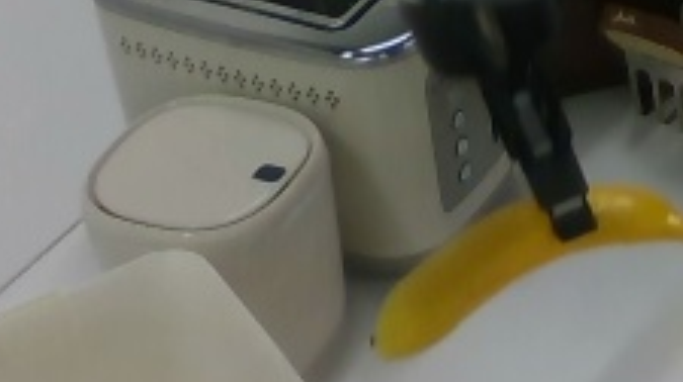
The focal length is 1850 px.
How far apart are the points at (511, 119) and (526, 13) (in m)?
0.055
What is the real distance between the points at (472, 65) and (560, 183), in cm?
7.4
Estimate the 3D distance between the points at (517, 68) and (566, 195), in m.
0.078
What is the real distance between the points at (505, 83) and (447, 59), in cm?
3.0
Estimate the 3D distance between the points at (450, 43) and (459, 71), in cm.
1.8
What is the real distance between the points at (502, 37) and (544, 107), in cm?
4.5
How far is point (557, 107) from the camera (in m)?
0.920
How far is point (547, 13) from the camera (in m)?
0.887
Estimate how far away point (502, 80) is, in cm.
88.5
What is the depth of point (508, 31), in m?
0.873
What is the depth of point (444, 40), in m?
0.875
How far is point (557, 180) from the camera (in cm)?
89.7
